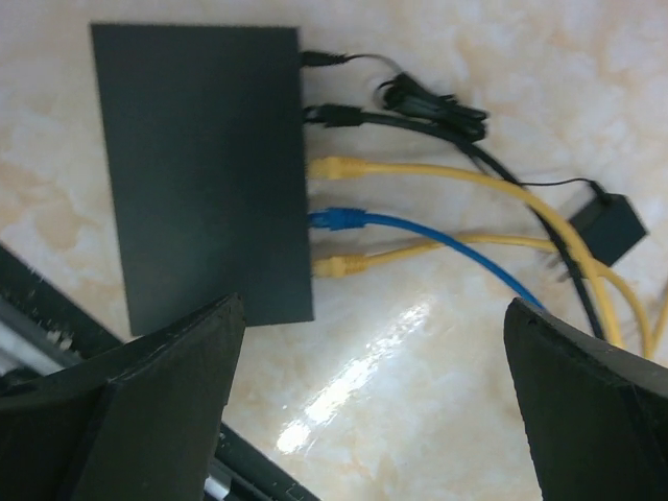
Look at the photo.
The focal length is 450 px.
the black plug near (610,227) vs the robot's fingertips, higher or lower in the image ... higher
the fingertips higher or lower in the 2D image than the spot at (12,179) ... lower
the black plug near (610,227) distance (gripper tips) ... 20.7 cm
